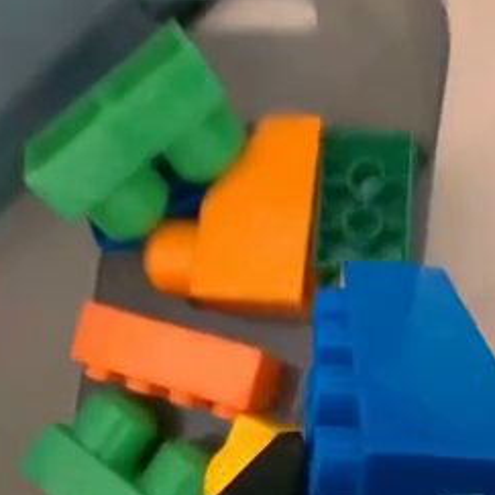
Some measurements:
In standard image coordinates, where y grows downward, which of the green block at pixel (369, 157) or the orange block at pixel (170, 361) has the smaller y value? Format: JSON
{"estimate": "the green block"}
Going straight to the blue block at pixel (432, 467) from the orange block at pixel (170, 361), does the wrist move toward the image's right or left side? Format: JSON
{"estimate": "right"}
Which side of the orange block at pixel (170, 361) is the green block at pixel (369, 157) on, right or left? Format: JSON
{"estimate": "right"}
Which of the blue block at pixel (432, 467) or the green block at pixel (369, 157) has the larger y coordinate if y increases upward in the image? Format: JSON
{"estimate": "the green block"}
When painting this scene from back to front, would the green block at pixel (369, 157) be painted before the blue block at pixel (432, 467)? Format: JSON
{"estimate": "yes"}
If a photographer sorted just the orange block at pixel (170, 361) and the blue block at pixel (432, 467) into near and far layers, would the orange block at pixel (170, 361) go in the background or the foreground? Format: JSON
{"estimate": "the background"}
